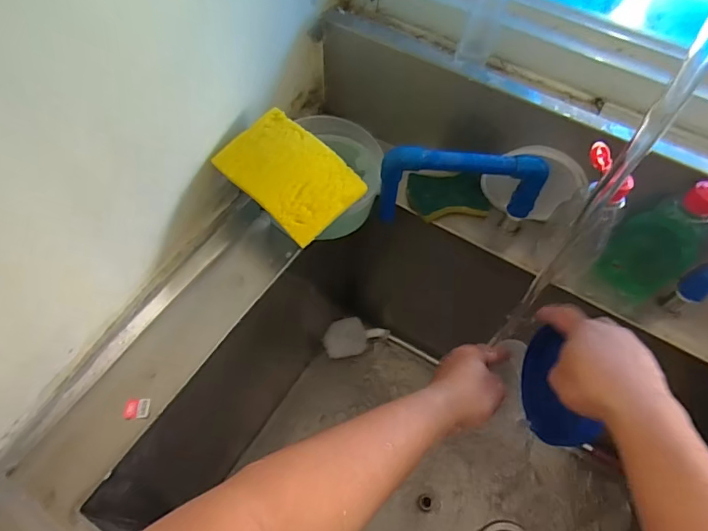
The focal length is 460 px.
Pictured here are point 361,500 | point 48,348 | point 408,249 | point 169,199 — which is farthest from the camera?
point 408,249

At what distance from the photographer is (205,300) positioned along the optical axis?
50.8cm

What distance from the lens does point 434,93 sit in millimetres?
566

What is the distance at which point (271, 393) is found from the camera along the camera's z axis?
835 millimetres

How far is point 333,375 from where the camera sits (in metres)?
0.873

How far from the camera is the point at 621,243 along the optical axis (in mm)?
522

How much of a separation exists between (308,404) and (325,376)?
0.060 meters

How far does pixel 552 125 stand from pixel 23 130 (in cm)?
48.5

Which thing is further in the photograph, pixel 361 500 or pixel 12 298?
pixel 12 298

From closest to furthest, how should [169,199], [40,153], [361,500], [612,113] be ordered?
[361,500], [40,153], [169,199], [612,113]

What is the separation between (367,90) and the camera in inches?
24.76

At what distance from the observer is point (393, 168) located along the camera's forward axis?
50.4 cm

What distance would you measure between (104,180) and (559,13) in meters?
0.520

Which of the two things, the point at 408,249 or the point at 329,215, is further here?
the point at 408,249

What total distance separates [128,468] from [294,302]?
41.7 centimetres

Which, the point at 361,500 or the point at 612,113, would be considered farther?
the point at 612,113

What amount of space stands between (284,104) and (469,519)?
2.304 ft

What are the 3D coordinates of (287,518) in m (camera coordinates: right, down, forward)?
(-0.040, 0.150, 0.274)

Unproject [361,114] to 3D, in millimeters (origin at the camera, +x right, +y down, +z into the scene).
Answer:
(10, -221, 671)

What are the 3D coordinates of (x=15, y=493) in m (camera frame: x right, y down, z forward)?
(-0.291, 0.195, 0.396)

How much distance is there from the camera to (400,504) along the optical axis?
75.3 centimetres

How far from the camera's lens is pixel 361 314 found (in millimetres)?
890

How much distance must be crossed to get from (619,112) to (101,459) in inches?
25.78
